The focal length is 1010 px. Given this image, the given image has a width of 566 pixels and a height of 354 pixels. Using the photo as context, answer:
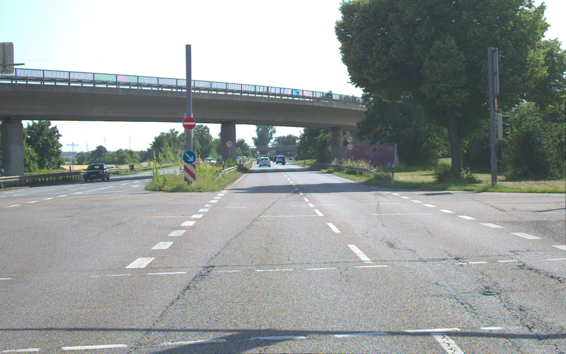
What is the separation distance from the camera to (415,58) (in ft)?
176

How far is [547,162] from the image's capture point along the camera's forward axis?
6511 cm

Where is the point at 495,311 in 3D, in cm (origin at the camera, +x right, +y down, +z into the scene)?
(214, 137, 1009)

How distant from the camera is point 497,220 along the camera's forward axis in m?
23.8

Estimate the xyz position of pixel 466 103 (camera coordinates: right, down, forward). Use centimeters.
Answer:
(964, -363, 5264)

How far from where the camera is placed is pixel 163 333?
8.70m

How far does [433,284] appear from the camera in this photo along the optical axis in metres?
12.2

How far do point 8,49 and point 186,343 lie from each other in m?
37.6

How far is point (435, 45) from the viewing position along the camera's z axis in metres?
53.2

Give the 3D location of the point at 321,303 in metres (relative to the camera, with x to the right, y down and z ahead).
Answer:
(0.42, 1.36, 10.61)

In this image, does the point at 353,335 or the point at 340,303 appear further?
the point at 340,303

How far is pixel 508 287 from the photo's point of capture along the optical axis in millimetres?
11996

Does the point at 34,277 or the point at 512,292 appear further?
the point at 34,277

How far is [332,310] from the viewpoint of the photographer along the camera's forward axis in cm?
1005

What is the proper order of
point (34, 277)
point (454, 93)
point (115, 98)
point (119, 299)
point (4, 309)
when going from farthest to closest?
point (115, 98) → point (454, 93) → point (34, 277) → point (119, 299) → point (4, 309)

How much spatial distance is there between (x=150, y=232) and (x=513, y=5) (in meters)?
36.0

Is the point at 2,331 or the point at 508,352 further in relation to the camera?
the point at 2,331

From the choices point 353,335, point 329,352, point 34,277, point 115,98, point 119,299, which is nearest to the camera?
point 329,352

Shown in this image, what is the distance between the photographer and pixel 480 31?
51965 millimetres

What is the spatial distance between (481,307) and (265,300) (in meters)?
2.26

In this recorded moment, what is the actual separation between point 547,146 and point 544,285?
5459 centimetres

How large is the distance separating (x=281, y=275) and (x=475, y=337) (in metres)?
4.78

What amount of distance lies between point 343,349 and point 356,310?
6.89ft
